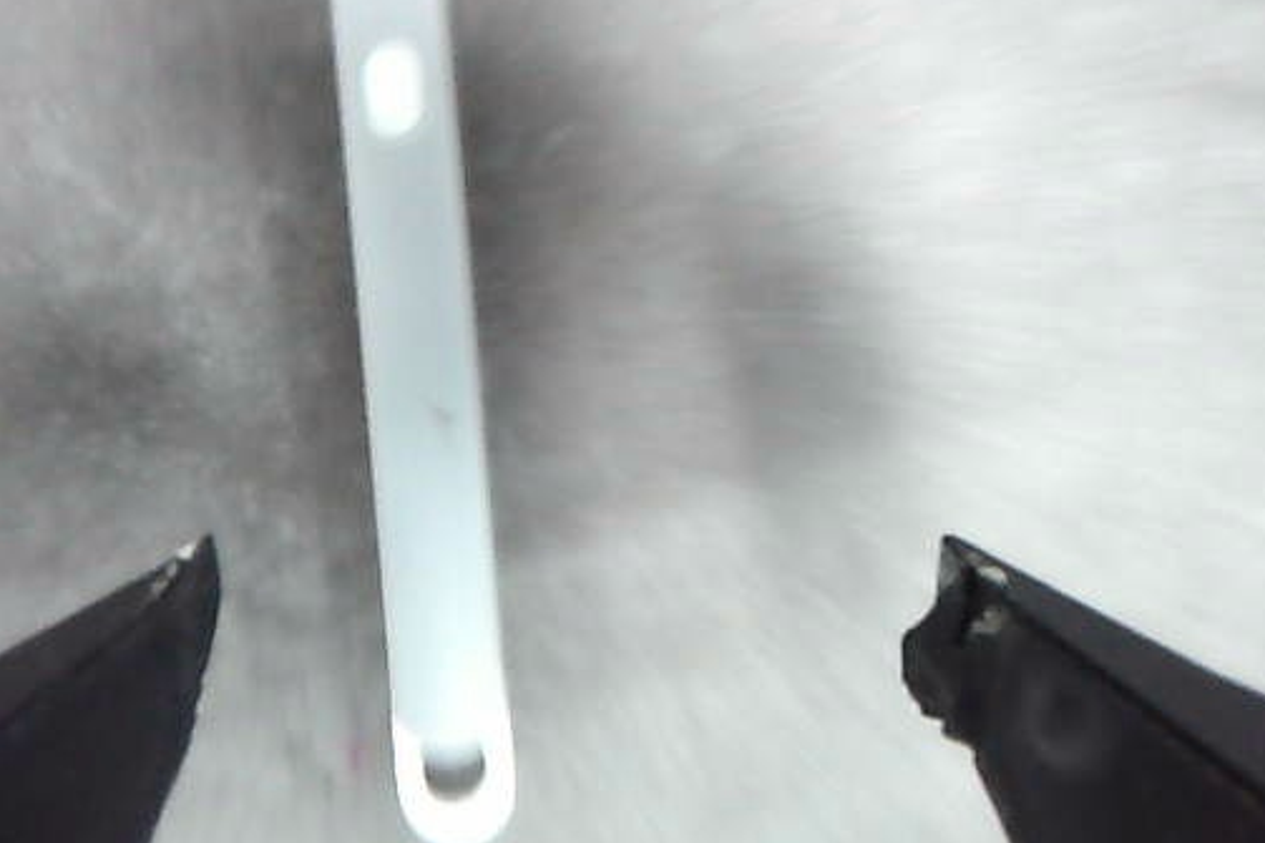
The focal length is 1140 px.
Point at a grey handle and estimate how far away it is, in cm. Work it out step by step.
Location: (421, 373)
Edge pixels: (355, 302), (470, 292)
Apparent size = √((470 - 355)² + (302 - 292)²) = 115 px
Actual size ≈ 2.0 cm
Distance = focal length · actual size / apparent size = 1140 · 2.0 / 115 = 19.8 cm
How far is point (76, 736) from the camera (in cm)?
9.9
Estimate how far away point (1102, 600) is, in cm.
22.2
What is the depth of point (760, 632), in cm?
20.9
